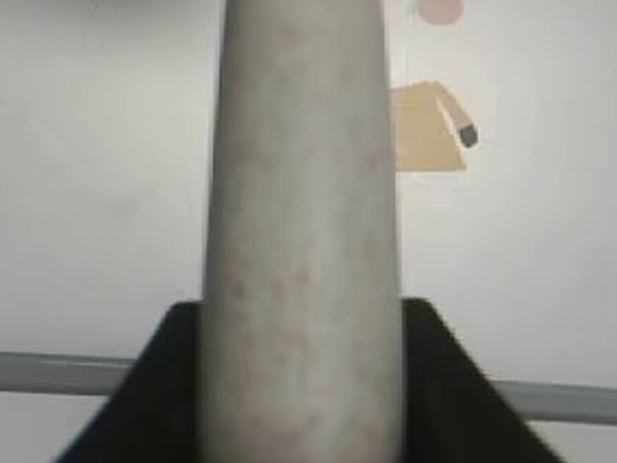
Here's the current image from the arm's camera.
Query: Can you tell me which is farther away, point (383, 183) or point (33, 270)?
Result: point (33, 270)
Query: How far away does point (448, 368) sit from the point where this was shot, in mm? Leave out the unit.
Result: 101
Query: Give the depth of point (374, 157) relative to the camera. In mm, please. Leave out the unit.
Result: 96
Query: What's the z-distance of point (270, 290) from the camera, in mm? Leave out the unit.
Result: 89
